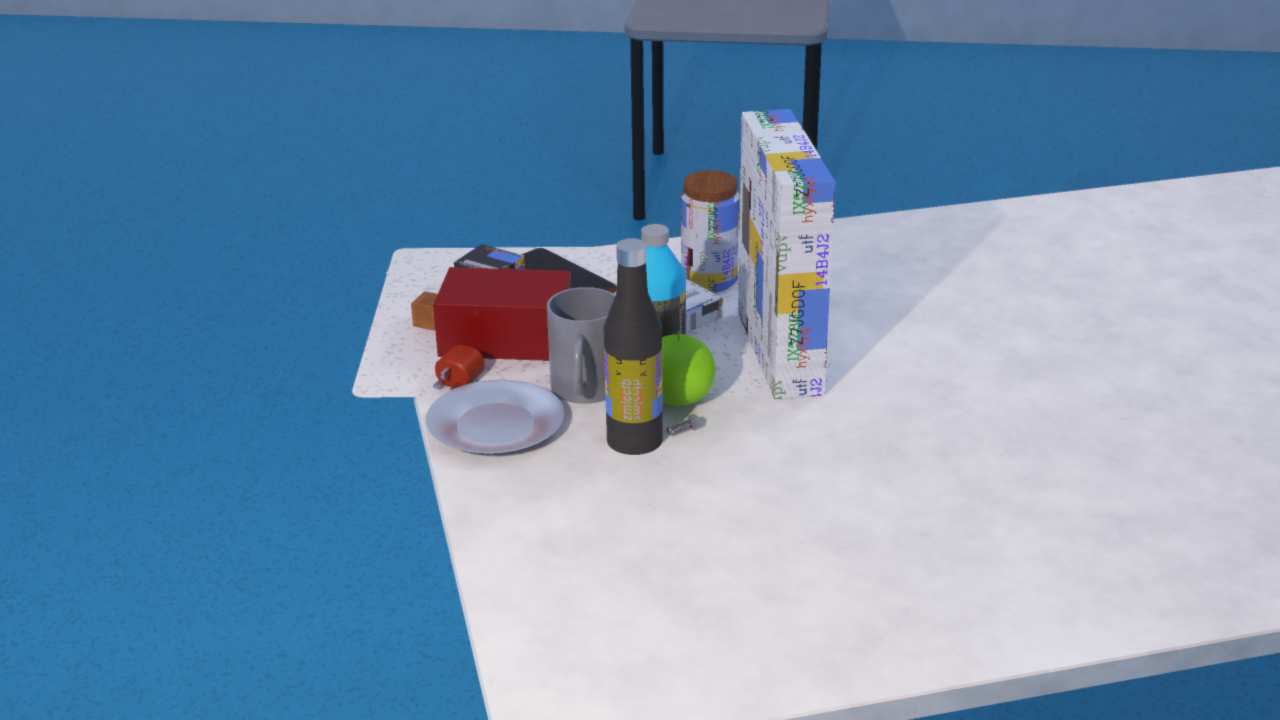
What's the camera depth reading for the mug at (x=578, y=343) in feet?
=> approximately 5.8 ft
What's the distance from my viewpoint to the jar at (x=710, y=229) in feet?
=> approximately 6.6 ft
Compute the depth of the plate at (x=494, y=416) in camera coordinates. [feet]
=> approximately 5.9 ft
Would you say the box at (x=497, y=311) or pixel (x=677, y=230) is farther from the camera?
=> pixel (x=677, y=230)
how far is it pixel (x=654, y=259) to the box at (x=497, y=311)
[feet]
=> approximately 0.7 ft
Which is nearest the camera out of pixel (x=771, y=221) and pixel (x=570, y=250)?
=> pixel (x=771, y=221)
How far off is pixel (x=712, y=85) from whoever took this picture in feet?
=> approximately 14.9 ft
